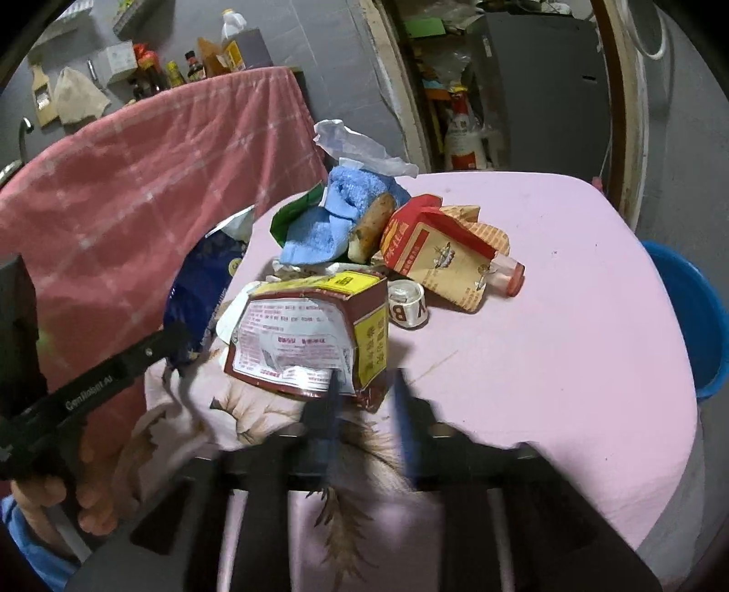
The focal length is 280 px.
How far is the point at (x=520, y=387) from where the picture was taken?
~110 millimeters

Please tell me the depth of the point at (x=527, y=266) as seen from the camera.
~164 millimeters

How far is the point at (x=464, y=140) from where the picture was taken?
~1314 millimeters

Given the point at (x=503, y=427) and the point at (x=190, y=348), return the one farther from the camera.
The point at (x=190, y=348)

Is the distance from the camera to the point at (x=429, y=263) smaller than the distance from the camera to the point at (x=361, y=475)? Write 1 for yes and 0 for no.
0

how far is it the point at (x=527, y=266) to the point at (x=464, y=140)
~1530 millimeters

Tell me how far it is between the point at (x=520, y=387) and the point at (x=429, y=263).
~81 millimeters

